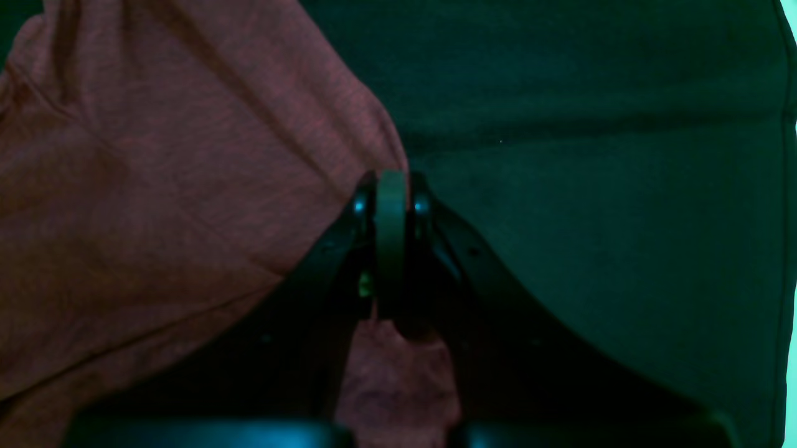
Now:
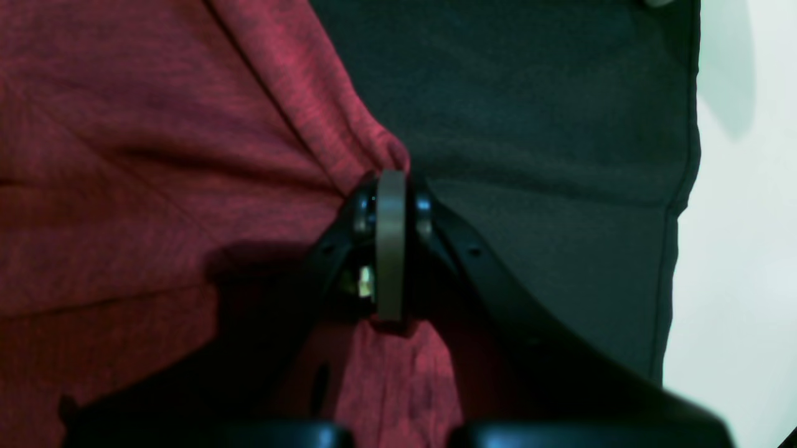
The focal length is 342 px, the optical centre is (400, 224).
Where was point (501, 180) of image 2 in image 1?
[544, 135]
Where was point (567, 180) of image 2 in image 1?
[631, 115]
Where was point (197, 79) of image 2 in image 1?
[244, 121]
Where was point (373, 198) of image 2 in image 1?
on the gripper
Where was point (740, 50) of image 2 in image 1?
out of view
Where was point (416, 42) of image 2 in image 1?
[424, 20]
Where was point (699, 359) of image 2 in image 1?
out of view
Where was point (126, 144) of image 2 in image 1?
[209, 184]
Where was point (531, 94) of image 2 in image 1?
[567, 32]
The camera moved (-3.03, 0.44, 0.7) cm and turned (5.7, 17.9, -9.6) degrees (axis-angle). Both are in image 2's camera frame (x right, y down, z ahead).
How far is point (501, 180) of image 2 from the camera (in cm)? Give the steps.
In image 1: (544, 135)
Lens distortion: small
Corrected for the turn = (544, 135) rotated by (-5.7, -17.9, 9.6) degrees = (437, 190)
Disparity in x = 437 - 501 = -64 px
Pixels from centre = 437 - 400 = 37 px
Depth = (focal length × move right - pixels from centre × move ahead) / disparity = (342 × (-3.03) - 37 × 0.7) / (-64) = (-1036.26 - 25.9) / (-64) = -1062.16 / (-64) = 16.6 cm
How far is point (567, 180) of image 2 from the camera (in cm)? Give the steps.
In image 1: (631, 115)
Lens distortion: small
Corrected for the turn = (631, 115) rotated by (-5.7, -17.9, 9.6) degrees = (506, 189)
Disparity in x = 506 - 567 = -61 px
Pixels from centre = 506 - 400 = 106 px
Depth = (focal length × move right - pixels from centre × move ahead) / disparity = (342 × (-3.03) - 106 × 0.7) / (-61) = (-1036.26 - 74.2) / (-61) = -1110.46 / (-61) = 18.2 cm
